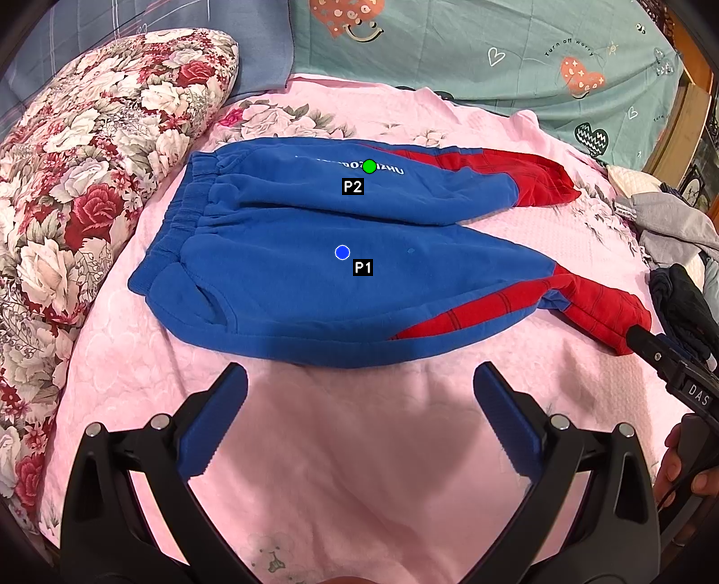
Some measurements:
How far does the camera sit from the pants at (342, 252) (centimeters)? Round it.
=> 25 centimeters.
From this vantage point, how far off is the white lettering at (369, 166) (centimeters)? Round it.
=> 32 centimeters.
